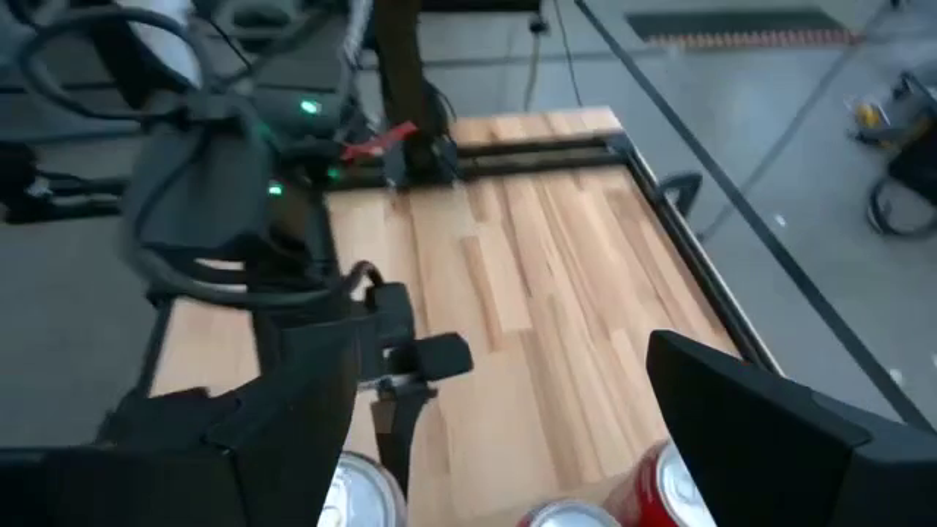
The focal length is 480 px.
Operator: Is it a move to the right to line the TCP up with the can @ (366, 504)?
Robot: No
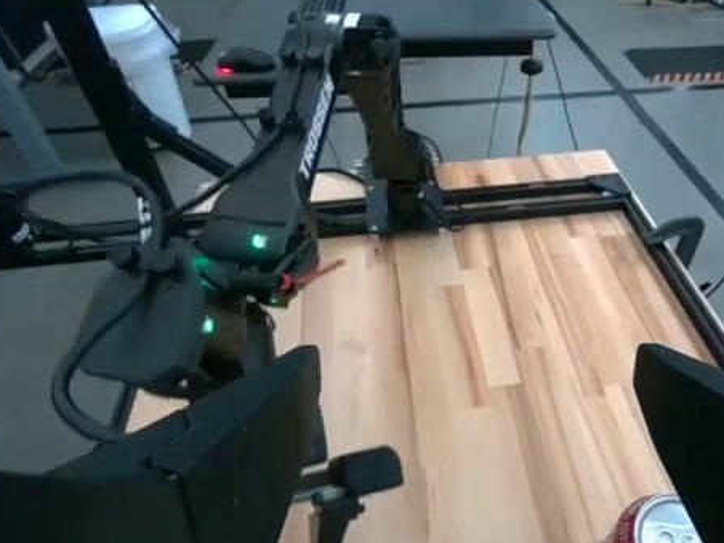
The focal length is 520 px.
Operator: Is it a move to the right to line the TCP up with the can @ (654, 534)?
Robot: Yes
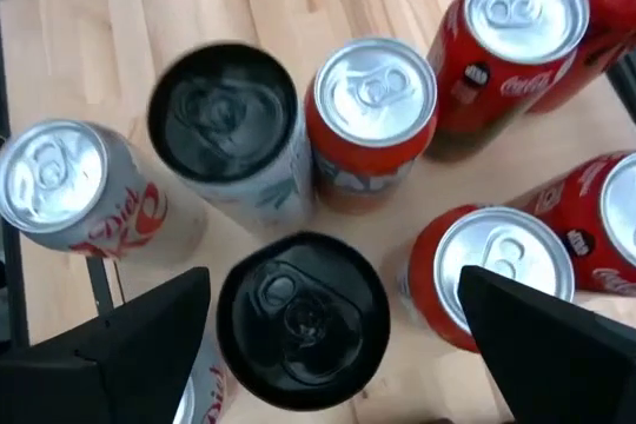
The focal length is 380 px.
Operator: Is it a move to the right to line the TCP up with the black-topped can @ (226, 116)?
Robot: No
